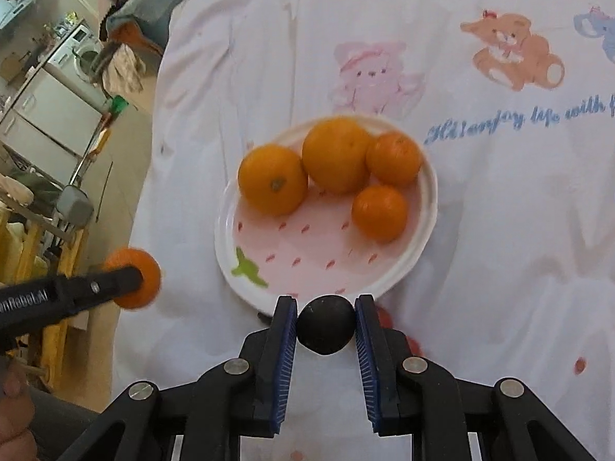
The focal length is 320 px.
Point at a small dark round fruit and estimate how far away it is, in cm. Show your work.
Location: (325, 328)
Endpoints: (325, 295), (325, 355)
Size in pixels = 355 - 295 = 60 px
Real size ≈ 2.3 cm
Distance from the camera = focal length * real size / size in pixels = 320 * 2.3 / 60 = 12.3 cm
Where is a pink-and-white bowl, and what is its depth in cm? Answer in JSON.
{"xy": [305, 255], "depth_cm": 27.3}
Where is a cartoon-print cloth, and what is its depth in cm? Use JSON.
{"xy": [586, 264], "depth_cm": 17.0}
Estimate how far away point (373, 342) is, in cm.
8.9
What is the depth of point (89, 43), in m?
1.838
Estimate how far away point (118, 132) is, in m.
1.873
